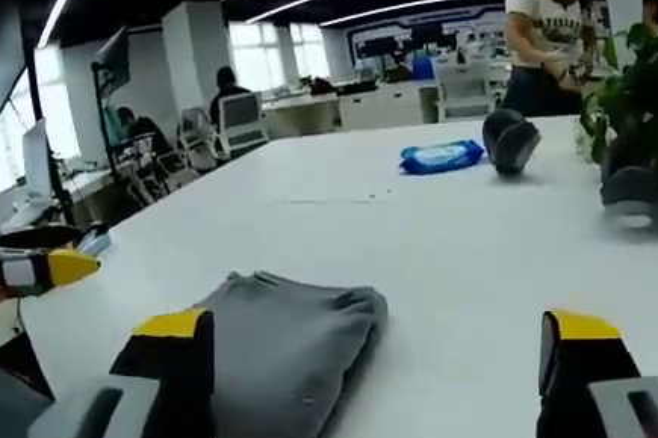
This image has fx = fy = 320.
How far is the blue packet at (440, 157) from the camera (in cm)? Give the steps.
Physical size ~ 18.2 cm
Edges: (399, 163), (483, 152)
Size in the image = sqrt((483 - 399)**2 + (163 - 152)**2) = 85 px
Distance from the camera = focal length * physical size / size in the image = 320 * 18.2 / 85 = 68.5 cm
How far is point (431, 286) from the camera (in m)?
0.327
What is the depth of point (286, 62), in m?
6.067
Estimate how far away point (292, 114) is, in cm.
360.2
